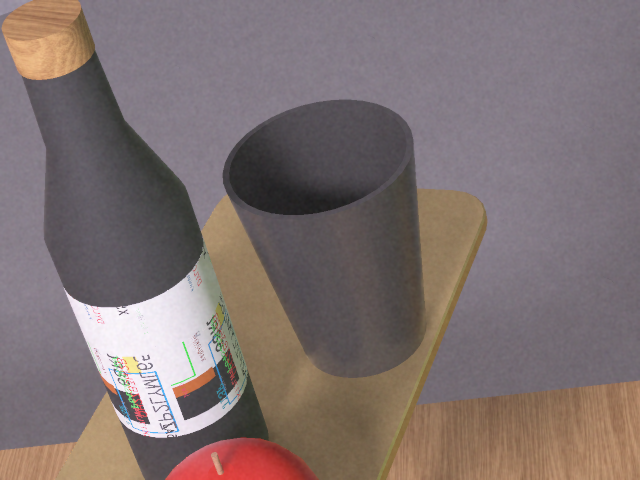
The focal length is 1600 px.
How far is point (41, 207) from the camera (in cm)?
264.9
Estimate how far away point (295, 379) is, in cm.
74.5
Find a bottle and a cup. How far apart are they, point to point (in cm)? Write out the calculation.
Bottle: pixel (129, 253), depth ≈ 61.4 cm
Cup: pixel (343, 251), depth ≈ 67.7 cm
Gap in the image plane ≈ 8.3 cm
Depth gap = 67.7 - 61.4 = 6.3 cm
Total distance = √(gap in the image plane² + depth gap²) = √(8.3² + 6.3²) = 10.4 cm
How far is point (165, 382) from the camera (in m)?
0.656
